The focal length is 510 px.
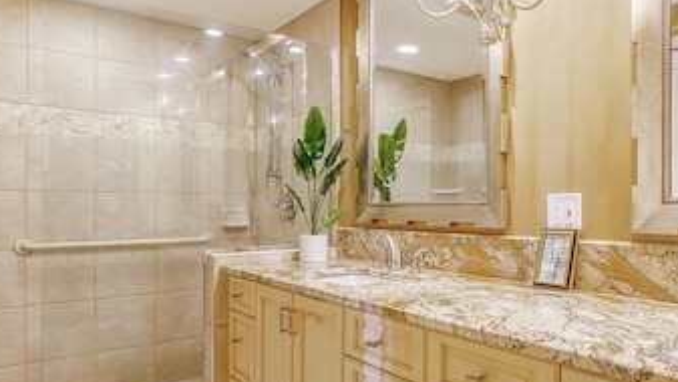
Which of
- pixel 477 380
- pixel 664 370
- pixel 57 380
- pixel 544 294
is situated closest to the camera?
pixel 664 370

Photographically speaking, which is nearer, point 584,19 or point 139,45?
point 584,19

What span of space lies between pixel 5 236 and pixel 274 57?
1.63 metres

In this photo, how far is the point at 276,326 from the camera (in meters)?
1.87

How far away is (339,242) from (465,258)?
91 cm

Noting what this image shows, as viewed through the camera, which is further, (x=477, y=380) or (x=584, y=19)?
(x=584, y=19)

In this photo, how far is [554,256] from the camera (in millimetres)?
1456

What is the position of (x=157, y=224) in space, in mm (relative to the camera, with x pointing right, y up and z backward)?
(-937, -183, -3102)

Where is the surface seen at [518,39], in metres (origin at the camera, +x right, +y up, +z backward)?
(0.62, 0.53, -1.69)

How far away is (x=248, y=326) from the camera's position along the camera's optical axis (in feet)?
6.95

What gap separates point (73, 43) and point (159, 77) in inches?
16.5

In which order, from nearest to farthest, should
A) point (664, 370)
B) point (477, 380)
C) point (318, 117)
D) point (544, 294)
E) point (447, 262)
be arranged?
point (664, 370), point (477, 380), point (544, 294), point (447, 262), point (318, 117)

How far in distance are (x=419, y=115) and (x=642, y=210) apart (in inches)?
42.6

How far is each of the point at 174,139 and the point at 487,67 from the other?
200 centimetres

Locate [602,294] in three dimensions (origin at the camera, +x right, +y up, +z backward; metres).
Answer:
(0.74, -0.29, -1.32)

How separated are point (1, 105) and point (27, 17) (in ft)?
1.59

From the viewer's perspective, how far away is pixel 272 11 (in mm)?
3094

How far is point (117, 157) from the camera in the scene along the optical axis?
3.06 m

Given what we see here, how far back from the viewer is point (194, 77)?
3.16m

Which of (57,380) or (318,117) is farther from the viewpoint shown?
(57,380)

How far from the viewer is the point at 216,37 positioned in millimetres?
3097

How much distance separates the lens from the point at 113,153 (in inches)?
120

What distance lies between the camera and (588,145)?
143 cm
